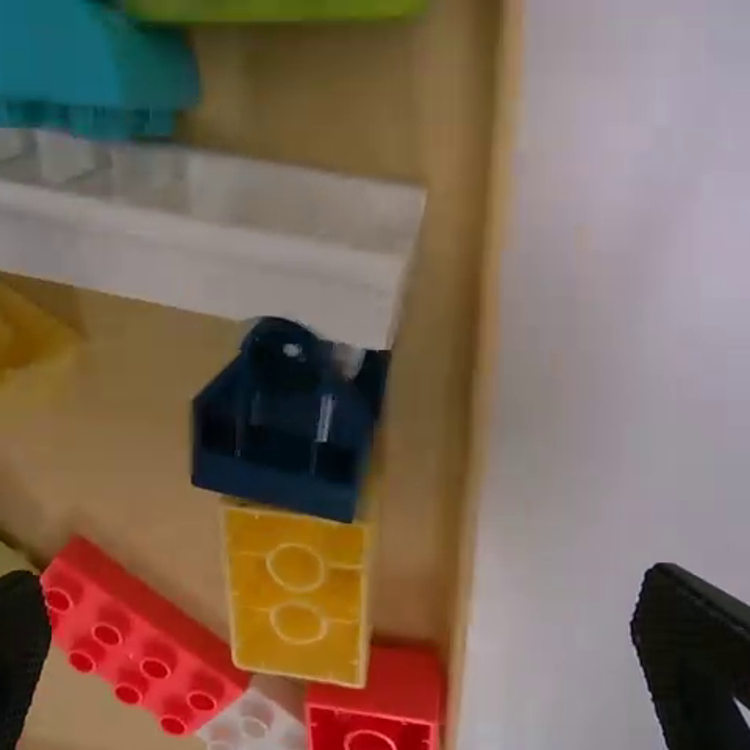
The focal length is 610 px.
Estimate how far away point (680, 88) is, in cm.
10.5
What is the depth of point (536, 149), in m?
0.113
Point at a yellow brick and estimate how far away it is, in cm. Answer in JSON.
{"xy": [297, 602], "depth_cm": 13.6}
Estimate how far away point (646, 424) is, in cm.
13.0
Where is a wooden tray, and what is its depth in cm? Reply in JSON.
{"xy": [475, 455], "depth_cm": 13.6}
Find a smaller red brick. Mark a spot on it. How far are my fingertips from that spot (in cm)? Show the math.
Where the fingertips would meet: at (343, 602), depth ≈ 9.5 cm
Smaller red brick: at (375, 702), depth ≈ 14.8 cm
Forward = object depth - fingertip depth = 14.8 - 9.5 = 5.3 cm
Right of the fingertips ≈ 0.8 cm
Down from the fingertips ≈ 4.4 cm
Straight-line distance = √(forward² + right² + down²) = √(5.3² + 0.8² + 4.4²) = 6.9 cm
